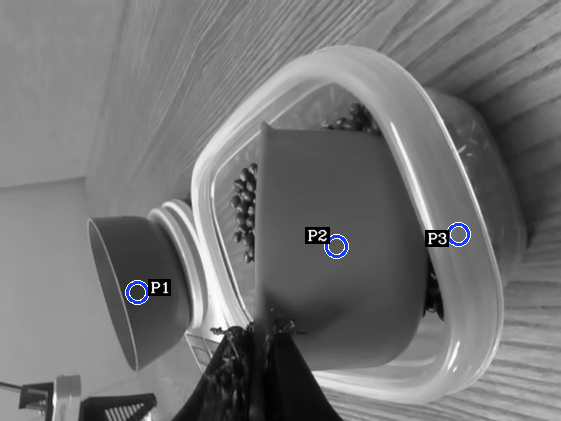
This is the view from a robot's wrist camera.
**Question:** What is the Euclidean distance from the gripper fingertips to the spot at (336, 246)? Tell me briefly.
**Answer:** Something like 3.2 centimeters.

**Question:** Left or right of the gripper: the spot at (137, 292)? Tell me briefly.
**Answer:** Left for the spot at (137, 292).

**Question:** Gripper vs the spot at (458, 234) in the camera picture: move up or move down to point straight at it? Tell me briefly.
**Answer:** Up, in its own frame.

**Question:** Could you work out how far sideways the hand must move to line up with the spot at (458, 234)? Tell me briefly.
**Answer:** Best guess: 4.6 centimeters to the right.

